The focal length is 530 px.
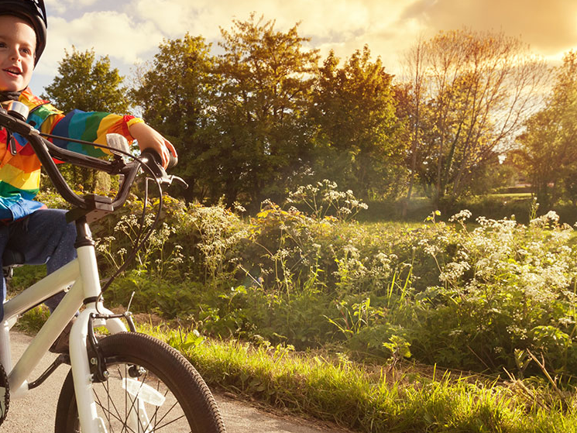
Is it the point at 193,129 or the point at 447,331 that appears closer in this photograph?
the point at 447,331

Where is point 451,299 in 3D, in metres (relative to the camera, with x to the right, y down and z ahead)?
(1.36, 0.70, 4.82)

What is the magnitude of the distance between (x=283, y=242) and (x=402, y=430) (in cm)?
367

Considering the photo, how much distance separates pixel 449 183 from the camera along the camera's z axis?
3191 cm

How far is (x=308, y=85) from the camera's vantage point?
28160mm

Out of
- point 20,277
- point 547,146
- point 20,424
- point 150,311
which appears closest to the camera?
point 20,424

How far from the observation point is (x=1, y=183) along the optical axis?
1885 millimetres

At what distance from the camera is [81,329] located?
1.52 metres

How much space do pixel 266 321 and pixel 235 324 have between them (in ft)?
0.96

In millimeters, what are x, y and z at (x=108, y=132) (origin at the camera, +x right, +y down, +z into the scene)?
(-628, -295, 1782)

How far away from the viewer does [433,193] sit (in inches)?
1212

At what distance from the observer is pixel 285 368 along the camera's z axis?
135 inches

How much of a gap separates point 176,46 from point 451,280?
80.3 feet

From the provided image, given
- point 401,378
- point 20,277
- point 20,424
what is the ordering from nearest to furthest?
point 20,424, point 401,378, point 20,277

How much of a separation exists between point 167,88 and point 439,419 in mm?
25927

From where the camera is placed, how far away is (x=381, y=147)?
29052 millimetres

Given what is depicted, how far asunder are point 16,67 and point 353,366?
2.81m

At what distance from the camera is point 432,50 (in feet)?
90.0

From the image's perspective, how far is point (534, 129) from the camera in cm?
2807

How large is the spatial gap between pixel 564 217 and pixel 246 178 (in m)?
14.2

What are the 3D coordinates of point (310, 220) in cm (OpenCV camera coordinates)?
(24, 5, 662)

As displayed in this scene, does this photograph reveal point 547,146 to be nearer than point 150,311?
No

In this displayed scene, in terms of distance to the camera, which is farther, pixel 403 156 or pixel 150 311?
pixel 403 156
